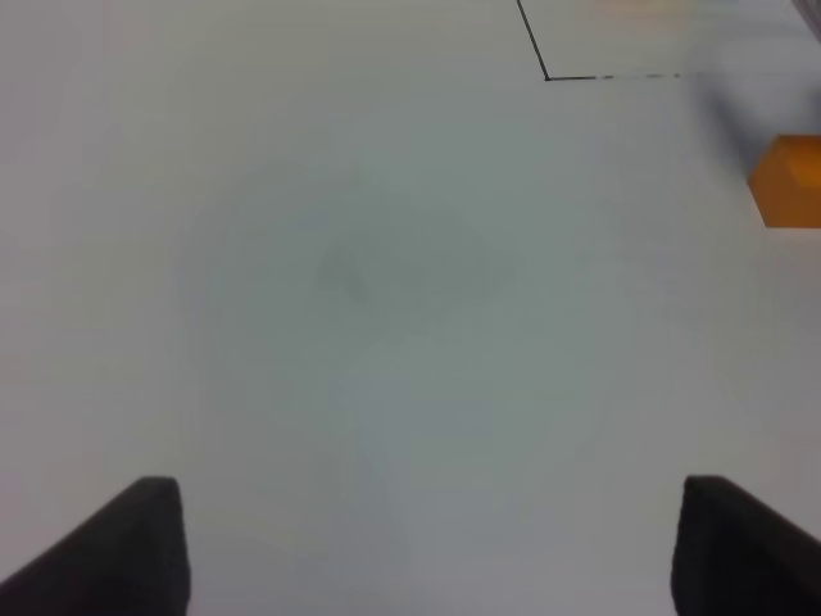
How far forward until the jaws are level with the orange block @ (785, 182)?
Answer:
323 millimeters
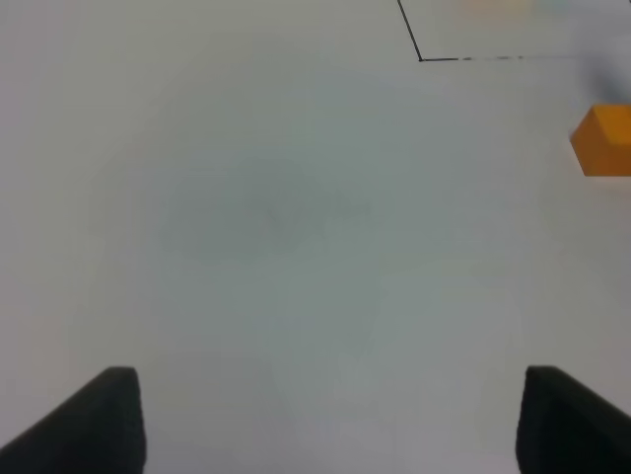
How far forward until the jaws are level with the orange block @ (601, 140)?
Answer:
325 millimeters
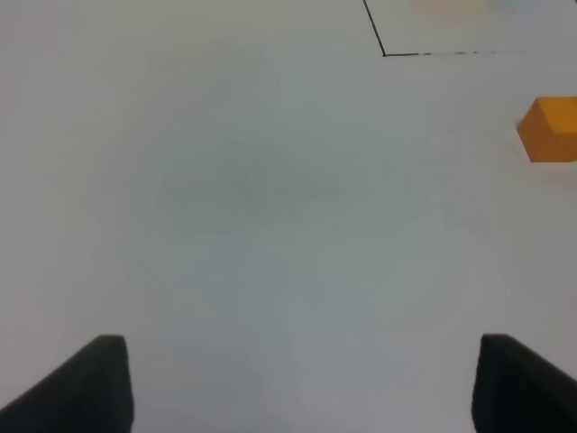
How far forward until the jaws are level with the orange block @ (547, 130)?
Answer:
327 millimeters
